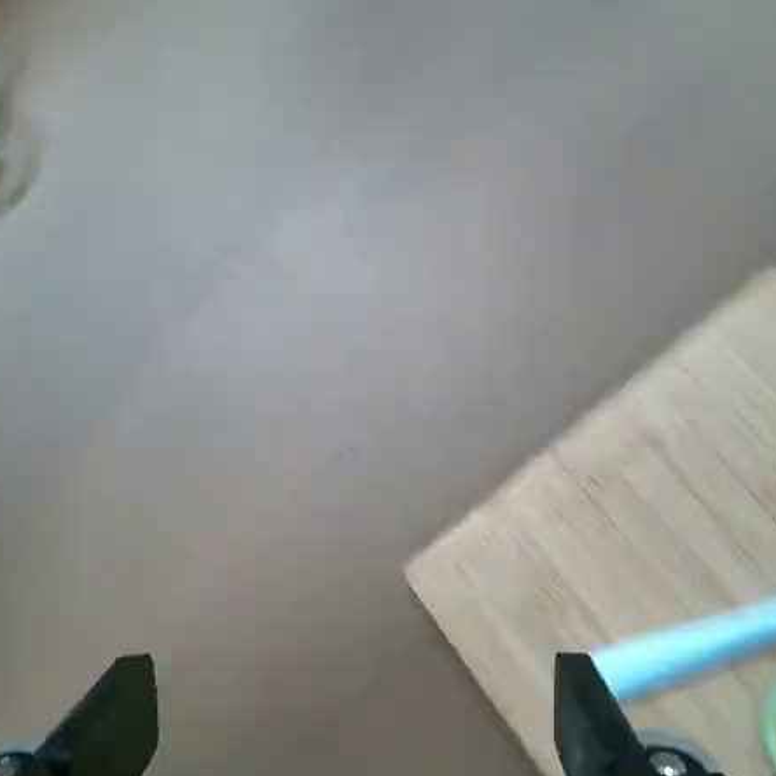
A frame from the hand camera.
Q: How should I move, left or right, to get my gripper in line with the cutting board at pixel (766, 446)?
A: With respect to the fingers, the cutting board at pixel (766, 446) is located on the right.
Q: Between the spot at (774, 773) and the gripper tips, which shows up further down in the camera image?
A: The spot at (774, 773) is further down in the camera image.
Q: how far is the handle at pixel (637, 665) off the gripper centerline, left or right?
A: The lateral offset of the handle at pixel (637, 665) from the gripper fingertips is 12.5 cm right.
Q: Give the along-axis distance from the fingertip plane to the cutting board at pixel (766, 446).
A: For the fingertips to be even with the cutting board at pixel (766, 446), the arm must advance 15.6 cm.
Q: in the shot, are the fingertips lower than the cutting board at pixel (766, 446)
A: Yes.
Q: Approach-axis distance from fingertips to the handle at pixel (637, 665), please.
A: For the fingertips to be even with the handle at pixel (637, 665), the arm must advance 16.5 cm.
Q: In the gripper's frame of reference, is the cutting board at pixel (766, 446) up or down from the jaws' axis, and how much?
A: The up/down offset of the cutting board at pixel (766, 446) from the tool axis, in the end effector's frame, is 2.6 cm up.
